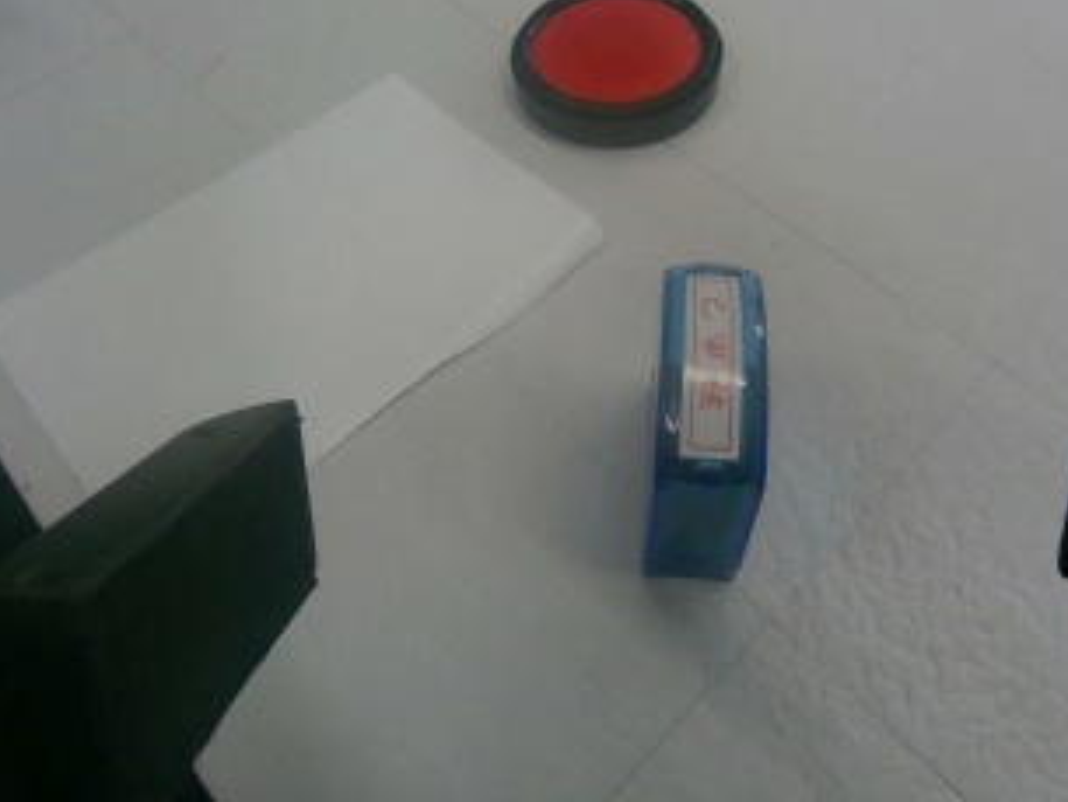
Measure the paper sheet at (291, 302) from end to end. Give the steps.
Physical size: about 15.0 cm
Endpoints: (55, 440), (521, 169)
Size in pixels = sqrt((521 - 55)^2 + (440 - 169)^2) = 539 px
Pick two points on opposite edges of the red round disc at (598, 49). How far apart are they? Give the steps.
Physical size: about 5.4 cm
Endpoints: (534, 49), (698, 49)
Size in pixels = 698 - 534 = 164 px
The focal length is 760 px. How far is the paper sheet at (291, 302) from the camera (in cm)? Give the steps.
Distance = focal length * physical size / size in pixels = 760 * 15.0 / 539 = 21.2 cm
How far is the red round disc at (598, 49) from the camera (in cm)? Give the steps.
Distance = focal length * physical size / size in pixels = 760 * 5.4 / 164 = 25.0 cm
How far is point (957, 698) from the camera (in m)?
0.160
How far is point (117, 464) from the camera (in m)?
0.194
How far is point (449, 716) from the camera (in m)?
0.163
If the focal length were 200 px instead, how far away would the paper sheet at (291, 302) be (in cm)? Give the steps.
Distance = focal length * physical size / size in pixels = 200 * 15.0 / 539 = 5.6 cm
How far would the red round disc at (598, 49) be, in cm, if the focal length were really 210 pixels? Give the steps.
Distance = focal length * physical size / size in pixels = 210 * 5.4 / 164 = 6.9 cm
